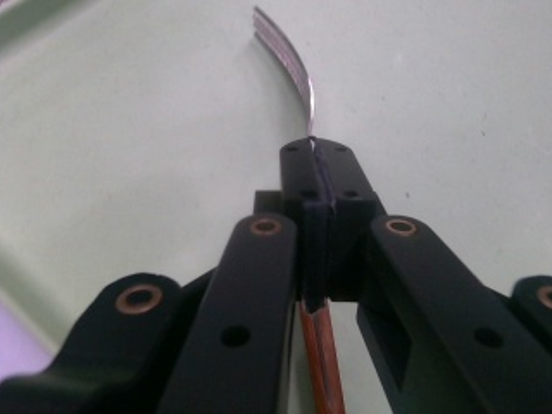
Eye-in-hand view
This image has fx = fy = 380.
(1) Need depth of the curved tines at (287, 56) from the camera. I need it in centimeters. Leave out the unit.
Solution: 15.7
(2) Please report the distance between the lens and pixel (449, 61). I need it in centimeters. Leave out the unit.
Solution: 17.1
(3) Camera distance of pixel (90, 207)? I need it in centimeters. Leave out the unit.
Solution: 13.5
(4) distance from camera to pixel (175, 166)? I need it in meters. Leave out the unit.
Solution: 0.143
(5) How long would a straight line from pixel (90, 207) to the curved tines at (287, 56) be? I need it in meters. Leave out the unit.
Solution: 0.098
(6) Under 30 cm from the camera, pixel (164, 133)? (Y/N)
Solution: Y
